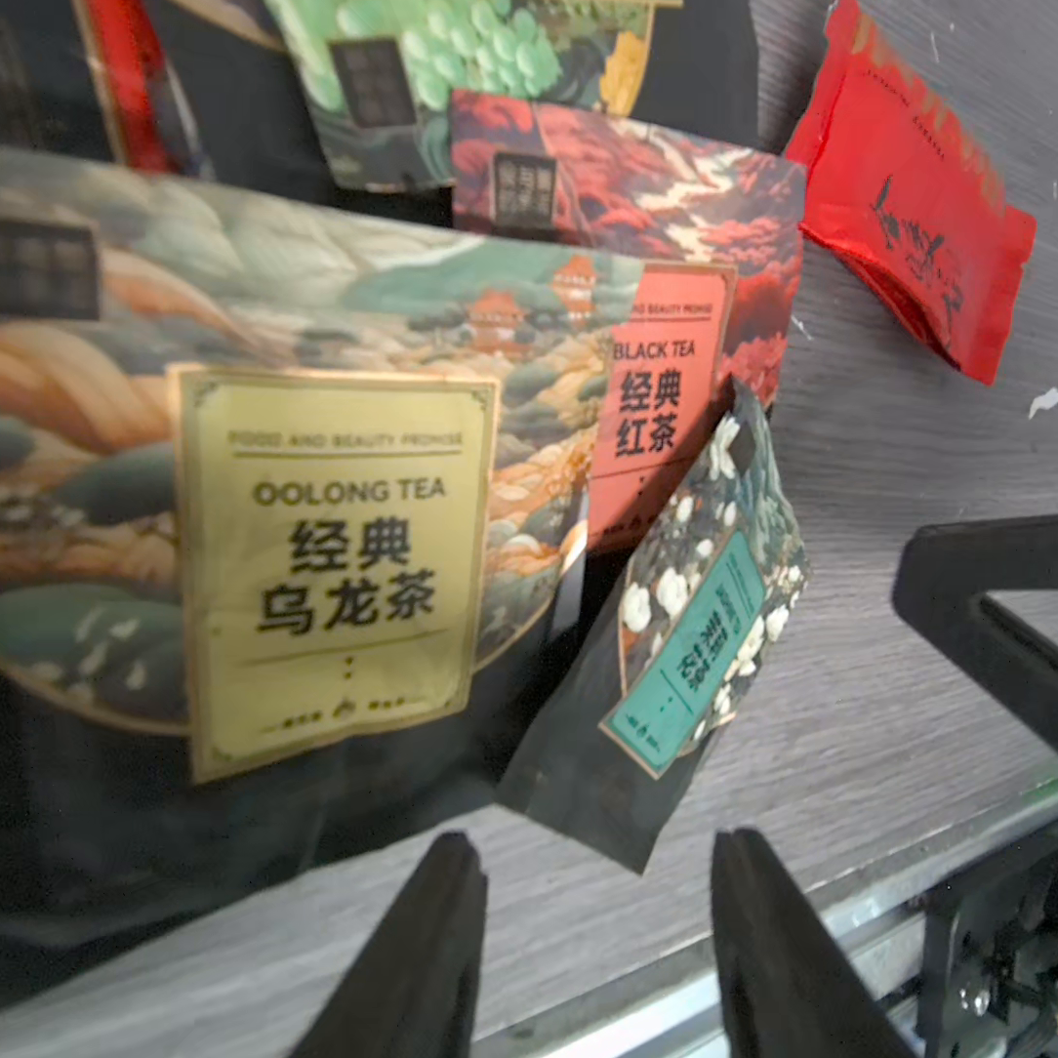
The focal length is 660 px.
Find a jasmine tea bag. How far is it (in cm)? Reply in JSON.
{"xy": [688, 627], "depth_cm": 12.9}
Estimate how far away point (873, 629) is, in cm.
20.8
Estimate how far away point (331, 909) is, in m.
0.12
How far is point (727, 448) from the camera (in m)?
0.13
